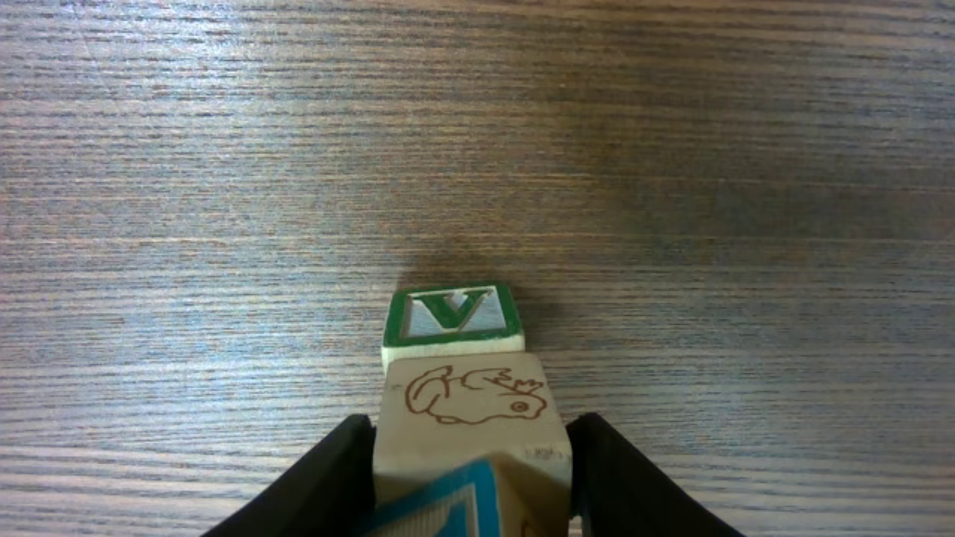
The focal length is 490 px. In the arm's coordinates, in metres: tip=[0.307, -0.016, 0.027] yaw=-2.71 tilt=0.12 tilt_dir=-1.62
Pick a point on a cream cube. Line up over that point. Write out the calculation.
Cream cube: at (470, 415)
Where the gripper would land: (467, 340)
Error right in the image ≈ -0.001 m
Error up in the image ≈ 0.012 m (as if seen from straight overhead; perspective puts the point's pixel below the landing spot)
Image right, in the arm's axes = (cos(yaw), sin(yaw)) = (cos(-2.71), sin(-2.71)) = (-0.908, -0.418)
Image up, in the arm's axes = (-sin(yaw), cos(yaw)) = (0.418, -0.908)
Move = error right × image right + error up × image up = -0.001 × (-0.908, -0.418) + 0.012 × (0.418, -0.908) = (0.006, -0.010) m
New position = tip + move = (0.307, -0.016) + (0.006, -0.010) = (0.313, -0.026) m
Distance to move = √(0.006² + (-0.010)²) = 0.012 m
Lined up to begin with (within 0.02 m)? 0.012 < 0.02, so yes
